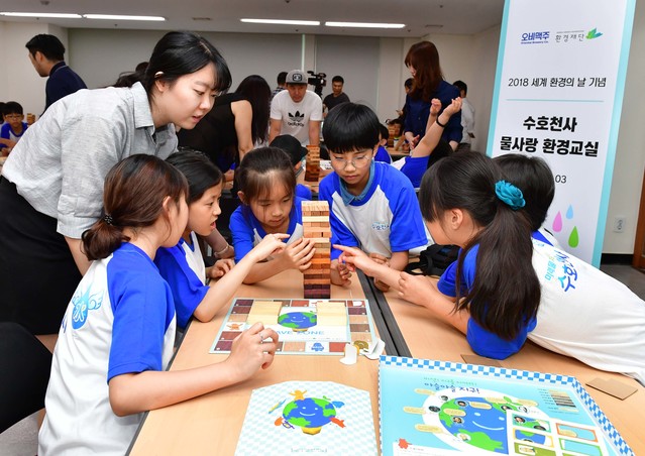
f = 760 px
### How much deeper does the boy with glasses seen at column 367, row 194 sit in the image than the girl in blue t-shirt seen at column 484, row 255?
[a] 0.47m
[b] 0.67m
b

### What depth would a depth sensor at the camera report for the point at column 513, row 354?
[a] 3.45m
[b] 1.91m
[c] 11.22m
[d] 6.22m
b

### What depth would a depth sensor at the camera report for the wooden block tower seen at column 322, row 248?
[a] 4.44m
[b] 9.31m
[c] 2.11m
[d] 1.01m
c

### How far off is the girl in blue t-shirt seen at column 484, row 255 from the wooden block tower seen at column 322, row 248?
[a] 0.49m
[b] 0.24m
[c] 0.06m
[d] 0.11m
a

